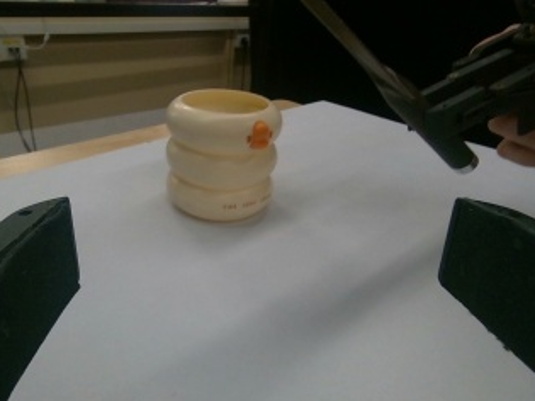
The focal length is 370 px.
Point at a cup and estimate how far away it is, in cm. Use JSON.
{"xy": [223, 155], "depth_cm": 30.3}
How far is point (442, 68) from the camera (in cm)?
113.0
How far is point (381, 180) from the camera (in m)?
0.434
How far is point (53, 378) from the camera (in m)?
0.204
